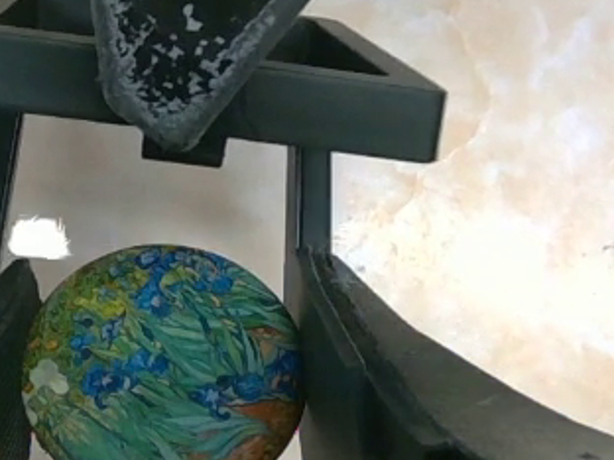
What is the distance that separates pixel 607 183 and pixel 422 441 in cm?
17.0

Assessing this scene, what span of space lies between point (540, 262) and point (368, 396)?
13.8cm

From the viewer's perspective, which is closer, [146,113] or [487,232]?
[146,113]

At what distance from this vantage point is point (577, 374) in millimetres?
216

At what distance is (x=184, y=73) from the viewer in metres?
0.099

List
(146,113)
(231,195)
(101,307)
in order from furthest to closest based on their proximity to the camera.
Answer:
(231,195) > (101,307) > (146,113)

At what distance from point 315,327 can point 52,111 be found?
4.9 centimetres

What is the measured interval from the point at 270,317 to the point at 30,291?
0.037 meters

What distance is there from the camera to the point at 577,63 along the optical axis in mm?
240

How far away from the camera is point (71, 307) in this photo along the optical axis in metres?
0.129

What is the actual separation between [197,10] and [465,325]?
139 millimetres

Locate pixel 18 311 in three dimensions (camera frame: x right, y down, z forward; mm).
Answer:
(-41, 11, 116)

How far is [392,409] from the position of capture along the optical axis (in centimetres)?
8.7

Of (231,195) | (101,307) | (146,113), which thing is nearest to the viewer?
(146,113)

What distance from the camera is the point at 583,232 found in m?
0.227

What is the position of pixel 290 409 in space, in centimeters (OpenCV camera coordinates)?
(-0.3, 2.6, 12.6)

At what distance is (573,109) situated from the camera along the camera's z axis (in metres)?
0.236

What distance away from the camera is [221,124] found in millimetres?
111

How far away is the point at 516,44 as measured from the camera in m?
0.240

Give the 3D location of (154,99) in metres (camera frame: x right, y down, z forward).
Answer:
(-0.019, -0.016, 0.100)

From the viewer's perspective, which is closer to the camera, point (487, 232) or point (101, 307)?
point (101, 307)
